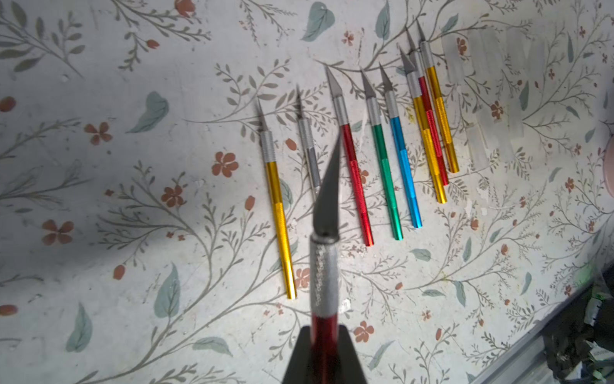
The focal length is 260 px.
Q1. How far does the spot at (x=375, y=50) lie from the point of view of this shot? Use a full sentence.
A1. The camera sees the spot at (x=375, y=50) at a depth of 21.0 cm.

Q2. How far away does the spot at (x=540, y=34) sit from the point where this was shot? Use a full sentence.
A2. The camera sees the spot at (x=540, y=34) at a depth of 28.3 cm.

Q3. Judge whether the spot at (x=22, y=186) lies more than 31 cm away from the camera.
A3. no

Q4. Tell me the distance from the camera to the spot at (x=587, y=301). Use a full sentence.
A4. Relative to the camera, the spot at (x=587, y=301) sits at a depth of 32.4 cm.

